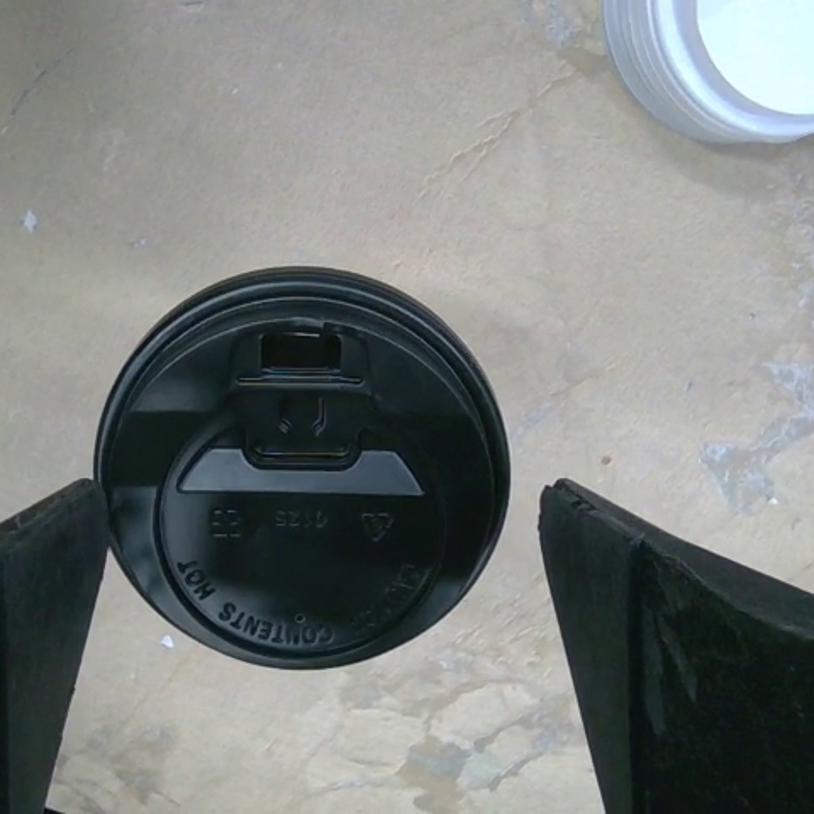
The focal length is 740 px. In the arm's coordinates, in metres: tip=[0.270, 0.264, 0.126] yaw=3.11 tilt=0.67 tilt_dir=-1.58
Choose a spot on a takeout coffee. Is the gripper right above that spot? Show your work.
Takeout coffee: pixel (302, 467)
Going straight down, the gripper lands at: (322, 493)
Offset right in the picture ≈ -0.004 m
Offset up in the picture ≈ 0.006 m
Picture right, in the arm's axes = (cos(yaw), sin(yaw)) = (cos(3.11), sin(3.11)) = (-1.000, 0.032)
Picture up, in the arm's axes = (-sin(yaw), cos(yaw)) = (-0.032, -1.000)
Move = offset right · picture right + offset up · picture up = -0.004 · (-1.000, 0.032) + 0.006 · (-0.032, -1.000) = (0.004, -0.006) m
Target = tip + move = (0.270, 0.264) + (0.004, -0.006) = (0.274, 0.258) m
Length of the move = √(0.004² + (-0.006)²) = 0.007 m
Lined up (within 0.02 m)? 0.007 < 0.02, so yes
